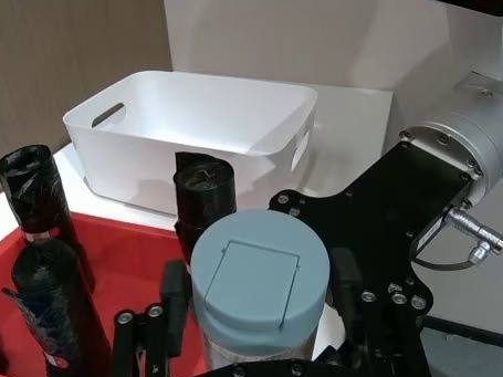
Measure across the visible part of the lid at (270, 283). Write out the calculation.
Actual size: about 4.9 cm
Endpoints: (192, 283), (327, 283)
Size in pixels = 327 - 192 = 135 px
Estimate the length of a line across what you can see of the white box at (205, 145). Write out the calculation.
Actual size: about 30.1 cm
Endpoints: (68, 132), (306, 155)
Size in pixels = sqrt((306 - 68)^2 + (155 - 132)^2) = 239 px
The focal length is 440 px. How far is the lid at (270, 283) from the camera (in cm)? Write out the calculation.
Distance from the camera = focal length * actual size / size in pixels = 440 * 4.9 / 135 = 16.0 cm
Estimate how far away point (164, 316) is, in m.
0.157
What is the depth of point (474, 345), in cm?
112.7
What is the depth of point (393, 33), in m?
0.803
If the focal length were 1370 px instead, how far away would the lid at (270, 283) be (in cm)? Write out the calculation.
Distance from the camera = focal length * actual size / size in pixels = 1370 * 4.9 / 135 = 49.7 cm
